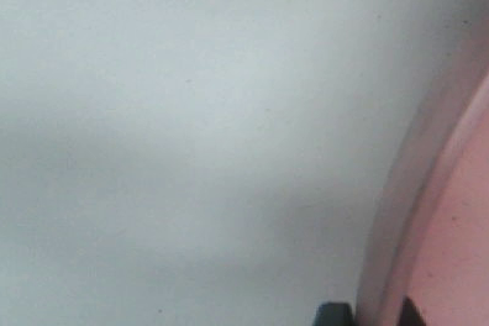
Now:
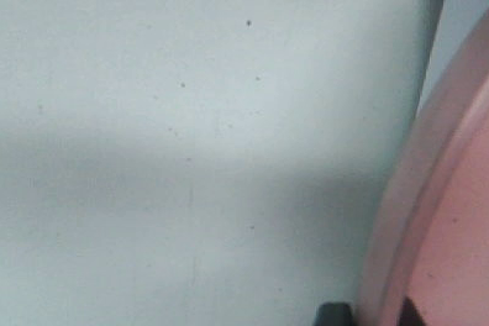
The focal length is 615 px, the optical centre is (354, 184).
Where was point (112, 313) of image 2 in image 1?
hidden
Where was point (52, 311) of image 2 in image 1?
[368, 176]
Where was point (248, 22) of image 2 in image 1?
out of view
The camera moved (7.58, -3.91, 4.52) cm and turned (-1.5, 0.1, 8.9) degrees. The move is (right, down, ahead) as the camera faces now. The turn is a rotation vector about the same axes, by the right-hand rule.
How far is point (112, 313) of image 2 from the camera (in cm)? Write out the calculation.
Same point in image 1: hidden, so can't triangulate
Depth ≈ 15.8 cm
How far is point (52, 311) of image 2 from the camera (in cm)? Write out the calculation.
Same point in image 1: (368, 176)
Lens distortion: small
With the camera's turn undone = (368, 176) rotated by (1.5, -0.1, -8.9) degrees = (364, 158)
Disparity in x = 364 - 52 = 312 px
Pixels from centre = 364 - 354 = 10 px
Depth = (focal length * move right - pixels from centre * move ahead) / disparity = (615 * 7.58 - 10 * 4.52) / 312 = (4661.7 - 45.2) / 312 = 4616.5 / 312 = 14.8 cm
